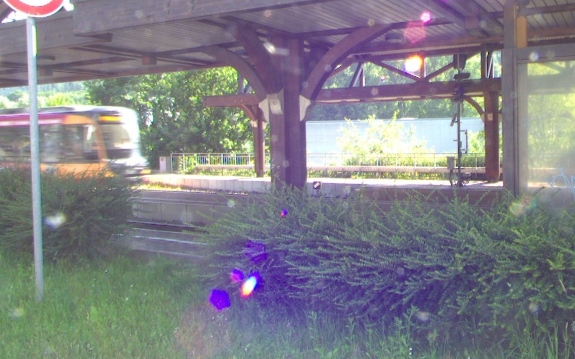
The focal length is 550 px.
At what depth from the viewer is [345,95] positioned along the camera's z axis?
20148mm

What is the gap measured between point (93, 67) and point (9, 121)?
17578 millimetres

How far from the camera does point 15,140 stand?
2884 centimetres

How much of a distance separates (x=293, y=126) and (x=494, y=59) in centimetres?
1387

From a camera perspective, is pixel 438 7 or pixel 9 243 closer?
pixel 438 7

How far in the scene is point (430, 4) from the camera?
5002 mm

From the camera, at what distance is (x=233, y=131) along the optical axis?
1222 inches

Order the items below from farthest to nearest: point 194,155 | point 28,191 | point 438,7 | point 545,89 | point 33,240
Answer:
point 194,155
point 28,191
point 33,240
point 438,7
point 545,89

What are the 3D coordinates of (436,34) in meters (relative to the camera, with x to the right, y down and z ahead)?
(1.95, -1.82, 6.87)

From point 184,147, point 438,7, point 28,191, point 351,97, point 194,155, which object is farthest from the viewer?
point 184,147

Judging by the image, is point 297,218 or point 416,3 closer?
point 297,218

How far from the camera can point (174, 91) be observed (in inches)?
1320

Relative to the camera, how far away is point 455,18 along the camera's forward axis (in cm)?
561

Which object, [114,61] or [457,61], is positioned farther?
[457,61]

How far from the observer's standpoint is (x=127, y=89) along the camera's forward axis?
120 feet

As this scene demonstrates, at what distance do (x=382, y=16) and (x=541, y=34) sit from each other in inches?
94.7

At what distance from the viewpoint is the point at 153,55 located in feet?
27.4

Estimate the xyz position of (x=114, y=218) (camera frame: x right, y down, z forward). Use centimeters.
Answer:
(-184, 40, 608)

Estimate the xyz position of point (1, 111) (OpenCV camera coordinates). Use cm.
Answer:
(-1350, -315, 2695)

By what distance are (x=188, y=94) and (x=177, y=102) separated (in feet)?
2.63

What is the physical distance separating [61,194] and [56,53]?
274 cm

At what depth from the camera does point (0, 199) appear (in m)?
6.57

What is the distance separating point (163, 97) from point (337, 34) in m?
30.5
